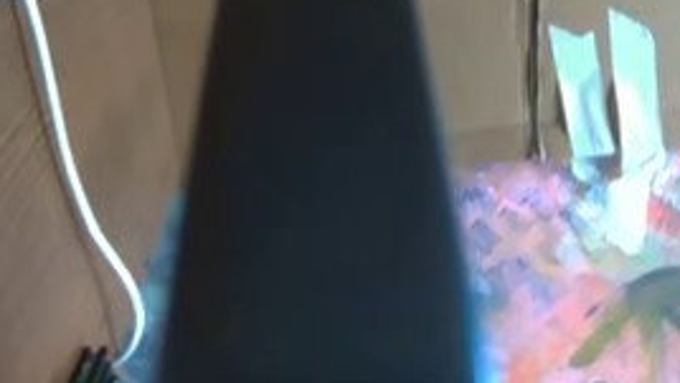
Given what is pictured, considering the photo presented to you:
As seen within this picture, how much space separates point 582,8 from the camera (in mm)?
949

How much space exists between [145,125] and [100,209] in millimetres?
178

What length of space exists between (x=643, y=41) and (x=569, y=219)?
25.0 cm

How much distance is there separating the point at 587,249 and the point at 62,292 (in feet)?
2.390

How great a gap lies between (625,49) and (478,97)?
181 millimetres

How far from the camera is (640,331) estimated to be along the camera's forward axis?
118.4cm

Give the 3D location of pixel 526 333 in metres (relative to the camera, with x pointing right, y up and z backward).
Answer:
(0.260, -0.196, -1.184)

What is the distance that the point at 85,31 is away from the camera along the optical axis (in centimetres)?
70.4

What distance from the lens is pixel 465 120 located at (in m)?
1.016

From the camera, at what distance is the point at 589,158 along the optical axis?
104.7 centimetres

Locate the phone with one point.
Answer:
(326, 168)

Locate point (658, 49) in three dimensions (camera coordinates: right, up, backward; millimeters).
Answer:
(377, 170, -977)

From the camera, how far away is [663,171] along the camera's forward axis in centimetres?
106.0

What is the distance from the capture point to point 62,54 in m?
0.645

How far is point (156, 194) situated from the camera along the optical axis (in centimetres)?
90.1
